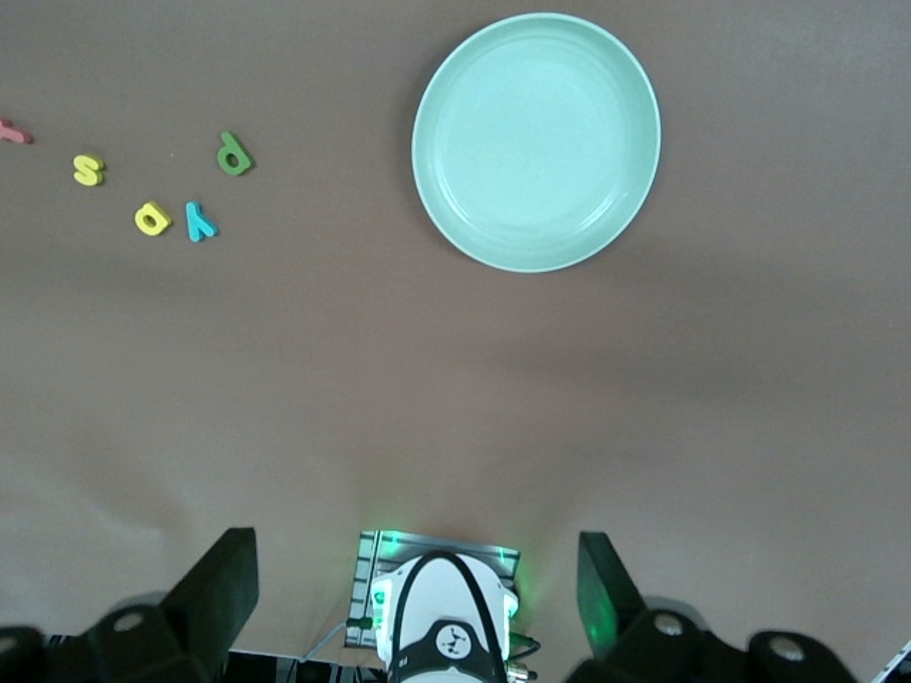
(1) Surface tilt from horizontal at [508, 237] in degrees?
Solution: about 15 deg
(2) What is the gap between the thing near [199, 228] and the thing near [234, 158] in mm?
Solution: about 41 millimeters
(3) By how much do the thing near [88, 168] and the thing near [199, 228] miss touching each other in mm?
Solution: about 69 millimeters
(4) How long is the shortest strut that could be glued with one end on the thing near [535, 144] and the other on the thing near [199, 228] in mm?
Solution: about 184 millimeters
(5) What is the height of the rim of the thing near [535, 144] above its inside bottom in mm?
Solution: about 17 millimeters
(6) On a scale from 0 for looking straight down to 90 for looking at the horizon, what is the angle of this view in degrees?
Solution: about 27 deg
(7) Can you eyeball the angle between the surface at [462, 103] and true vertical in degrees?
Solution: about 76 deg
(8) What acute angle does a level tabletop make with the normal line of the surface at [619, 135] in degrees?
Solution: about 78 deg
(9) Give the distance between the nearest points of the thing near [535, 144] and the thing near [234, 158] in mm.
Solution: about 137 millimeters
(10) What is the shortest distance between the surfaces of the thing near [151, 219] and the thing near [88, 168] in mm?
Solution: about 35 millimeters
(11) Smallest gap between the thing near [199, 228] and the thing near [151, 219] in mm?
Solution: about 13 millimeters
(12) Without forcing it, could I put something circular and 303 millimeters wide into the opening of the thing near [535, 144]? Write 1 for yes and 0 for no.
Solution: 0
